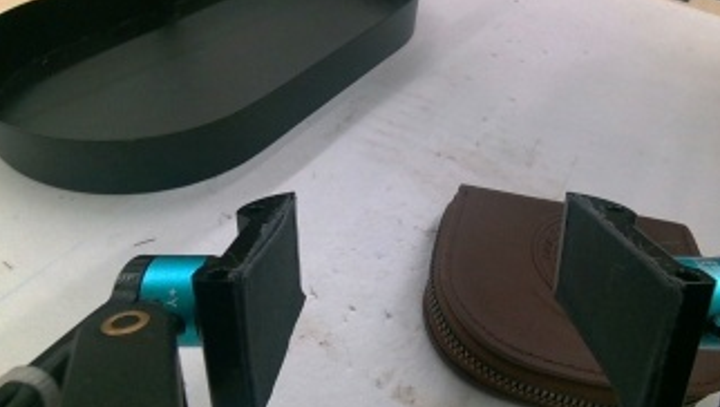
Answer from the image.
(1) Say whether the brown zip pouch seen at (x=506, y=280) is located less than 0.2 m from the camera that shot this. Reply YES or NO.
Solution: YES
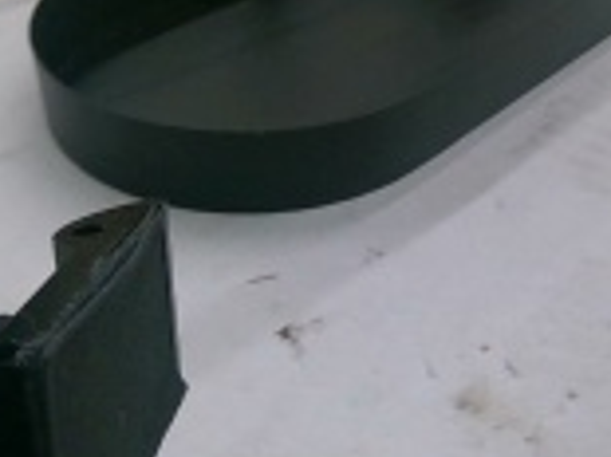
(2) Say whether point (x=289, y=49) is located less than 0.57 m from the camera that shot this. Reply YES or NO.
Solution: YES
